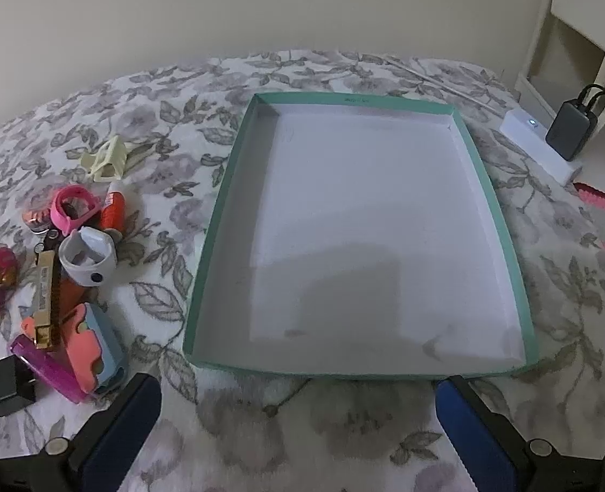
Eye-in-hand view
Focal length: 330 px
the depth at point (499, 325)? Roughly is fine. about 21 cm
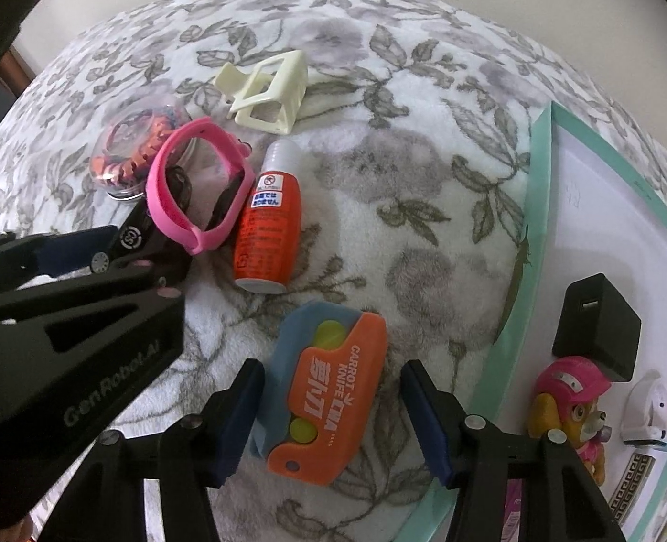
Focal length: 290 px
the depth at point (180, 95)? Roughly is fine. about 17 cm
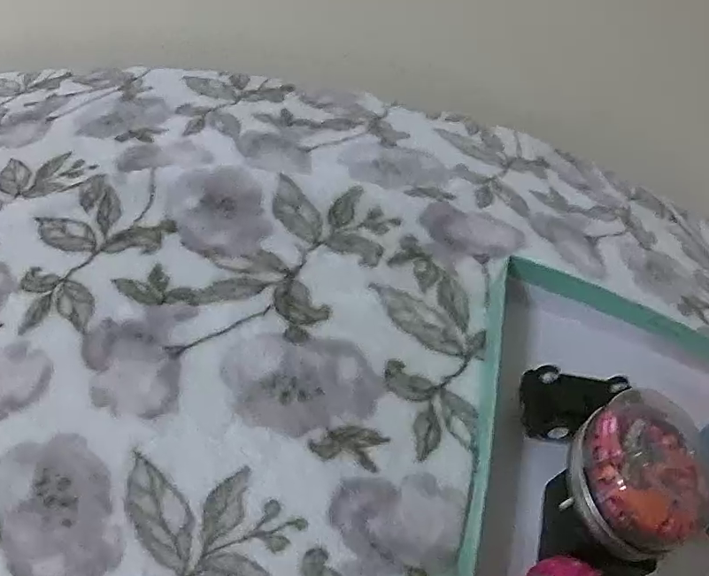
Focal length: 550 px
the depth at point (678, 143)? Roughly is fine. about 44 cm
